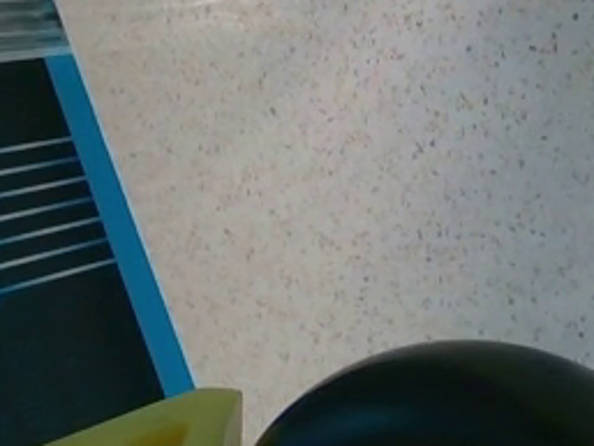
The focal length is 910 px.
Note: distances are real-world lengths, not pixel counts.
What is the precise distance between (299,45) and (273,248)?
0.126 m

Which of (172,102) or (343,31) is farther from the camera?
(172,102)

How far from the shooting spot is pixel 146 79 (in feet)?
2.090

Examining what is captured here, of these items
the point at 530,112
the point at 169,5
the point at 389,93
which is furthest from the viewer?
the point at 169,5

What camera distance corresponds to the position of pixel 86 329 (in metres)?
0.738

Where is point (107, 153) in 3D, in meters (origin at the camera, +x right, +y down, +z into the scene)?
(-0.144, -0.056, 0.742)

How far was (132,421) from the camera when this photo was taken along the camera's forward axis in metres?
0.090

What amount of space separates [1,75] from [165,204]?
228mm

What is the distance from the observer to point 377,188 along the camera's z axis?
0.449 meters

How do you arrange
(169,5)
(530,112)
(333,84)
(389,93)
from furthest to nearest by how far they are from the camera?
(169,5), (333,84), (389,93), (530,112)

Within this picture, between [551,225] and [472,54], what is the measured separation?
0.261 ft

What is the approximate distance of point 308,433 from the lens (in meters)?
0.087

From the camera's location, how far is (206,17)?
551 mm

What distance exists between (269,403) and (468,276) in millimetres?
218

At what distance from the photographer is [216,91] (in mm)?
562

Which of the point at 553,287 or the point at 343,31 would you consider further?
the point at 343,31

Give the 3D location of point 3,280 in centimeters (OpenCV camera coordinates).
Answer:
(-21.2, 3.9, 72.6)

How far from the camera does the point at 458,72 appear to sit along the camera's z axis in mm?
384

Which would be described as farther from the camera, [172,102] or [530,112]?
[172,102]

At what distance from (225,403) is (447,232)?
329 millimetres

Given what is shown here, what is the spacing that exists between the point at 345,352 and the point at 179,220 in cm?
18.6

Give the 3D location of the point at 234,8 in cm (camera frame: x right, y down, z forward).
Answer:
(-3.5, -12.4, 52.4)

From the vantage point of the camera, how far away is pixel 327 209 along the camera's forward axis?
489 millimetres
